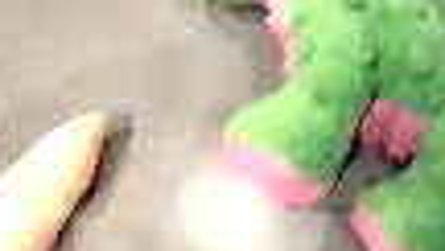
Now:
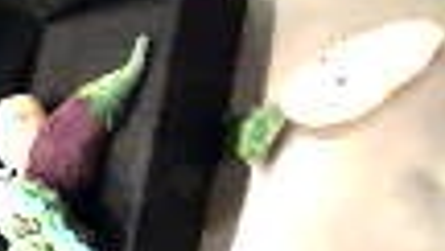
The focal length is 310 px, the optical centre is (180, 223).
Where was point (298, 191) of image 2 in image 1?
out of view
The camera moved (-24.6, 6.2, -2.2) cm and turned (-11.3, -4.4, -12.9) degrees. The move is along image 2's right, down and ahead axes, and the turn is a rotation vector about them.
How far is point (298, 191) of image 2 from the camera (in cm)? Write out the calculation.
Same point in image 1: out of view, so can't triangulate
Depth by eye ≈ 28.9 cm
